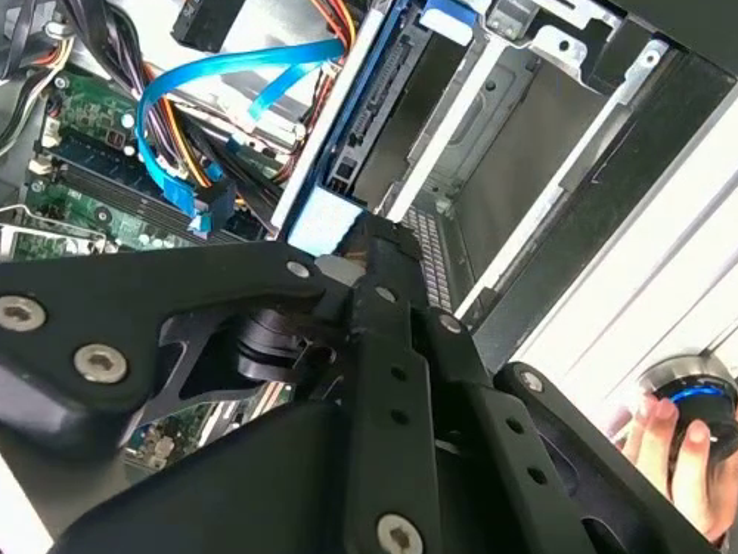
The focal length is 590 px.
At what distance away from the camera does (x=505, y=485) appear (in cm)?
8.2

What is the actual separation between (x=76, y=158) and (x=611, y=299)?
0.362 metres

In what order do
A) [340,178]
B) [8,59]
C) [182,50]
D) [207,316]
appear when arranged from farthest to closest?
[182,50]
[8,59]
[340,178]
[207,316]

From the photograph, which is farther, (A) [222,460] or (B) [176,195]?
(B) [176,195]

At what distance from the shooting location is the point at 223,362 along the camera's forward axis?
0.107 meters

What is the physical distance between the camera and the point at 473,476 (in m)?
0.090

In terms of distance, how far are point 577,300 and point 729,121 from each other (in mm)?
143

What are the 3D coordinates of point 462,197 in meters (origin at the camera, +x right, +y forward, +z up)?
(0.058, 0.368, 0.049)

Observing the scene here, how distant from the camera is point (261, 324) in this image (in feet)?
0.351

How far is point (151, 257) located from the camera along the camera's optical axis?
0.094 metres

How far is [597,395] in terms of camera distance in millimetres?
465

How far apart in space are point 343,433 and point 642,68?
0.519ft

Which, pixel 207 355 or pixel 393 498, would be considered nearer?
pixel 393 498

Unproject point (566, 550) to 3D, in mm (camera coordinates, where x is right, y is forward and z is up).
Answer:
(25, 74, -34)

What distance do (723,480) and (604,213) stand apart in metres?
0.349

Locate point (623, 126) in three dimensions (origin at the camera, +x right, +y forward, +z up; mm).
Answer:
(80, 187, 47)

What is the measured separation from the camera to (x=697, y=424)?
41.1 cm

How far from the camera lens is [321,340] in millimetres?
110

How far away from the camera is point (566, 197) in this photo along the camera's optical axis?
20.1 centimetres

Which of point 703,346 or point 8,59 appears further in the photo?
point 703,346

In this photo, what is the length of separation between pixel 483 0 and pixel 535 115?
0.438ft

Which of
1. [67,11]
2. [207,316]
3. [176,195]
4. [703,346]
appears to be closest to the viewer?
[207,316]

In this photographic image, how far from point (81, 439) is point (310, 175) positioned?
6.64 inches
